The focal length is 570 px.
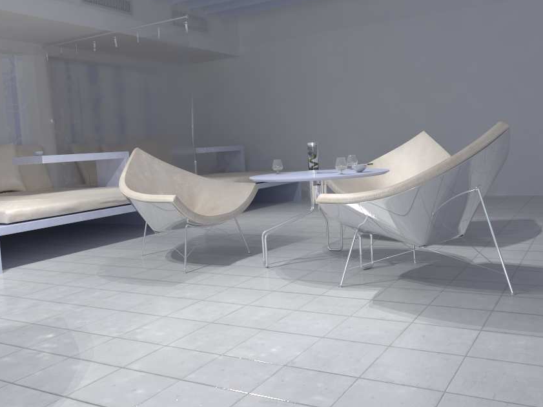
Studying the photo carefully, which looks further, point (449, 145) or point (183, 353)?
point (449, 145)

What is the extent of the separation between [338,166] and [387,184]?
1368 mm

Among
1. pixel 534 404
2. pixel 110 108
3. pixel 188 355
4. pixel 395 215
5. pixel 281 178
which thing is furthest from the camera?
pixel 110 108

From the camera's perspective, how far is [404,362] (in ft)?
6.06

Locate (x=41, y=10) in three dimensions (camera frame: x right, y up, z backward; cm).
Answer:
(-209, 175, -510)

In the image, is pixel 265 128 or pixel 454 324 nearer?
pixel 454 324

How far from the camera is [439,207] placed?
254 centimetres

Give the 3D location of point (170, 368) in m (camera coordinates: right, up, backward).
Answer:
(-0.33, -0.54, -1.88)

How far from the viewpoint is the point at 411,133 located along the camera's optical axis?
275 inches

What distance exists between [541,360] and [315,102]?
19.8 feet

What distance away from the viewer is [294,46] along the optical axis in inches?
299

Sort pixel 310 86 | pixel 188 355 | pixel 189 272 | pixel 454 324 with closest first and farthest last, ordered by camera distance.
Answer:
pixel 188 355 → pixel 454 324 → pixel 189 272 → pixel 310 86

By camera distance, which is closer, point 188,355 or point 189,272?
point 188,355

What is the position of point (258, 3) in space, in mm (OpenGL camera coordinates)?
(-166, 2558, -7285)

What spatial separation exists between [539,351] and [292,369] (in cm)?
80

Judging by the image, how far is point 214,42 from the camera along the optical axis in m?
7.48

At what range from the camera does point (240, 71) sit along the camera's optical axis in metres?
8.05

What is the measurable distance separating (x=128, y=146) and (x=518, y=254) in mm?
3906

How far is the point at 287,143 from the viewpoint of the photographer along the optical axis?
25.6ft

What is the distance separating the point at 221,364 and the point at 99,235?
3529 millimetres

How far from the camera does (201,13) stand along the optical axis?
23.7 feet

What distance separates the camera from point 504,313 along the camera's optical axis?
7.52ft

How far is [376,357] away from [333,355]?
14 centimetres
